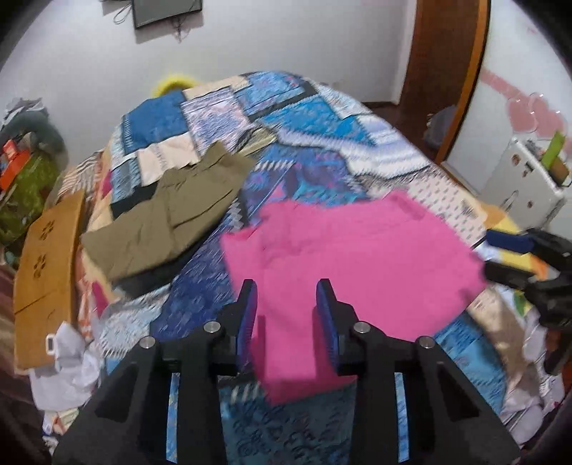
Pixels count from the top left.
Tell me the distance from the camera to the spot at (367, 245). [inches]
7.5
From where this photo was taken, how far away is the spot at (213, 177) (inches)?
14.9
checking depth order, the spot at (227, 338) or the spot at (321, 89) nearer the camera?
spot at (227, 338)
Pick the farther one: the spot at (450, 115) or the spot at (107, 242).
spot at (450, 115)
At what distance from the camera does the spot at (134, 151) appear (inches)?
18.3
need distance the spot at (134, 151) to the spot at (450, 115)
[inches]
79.8
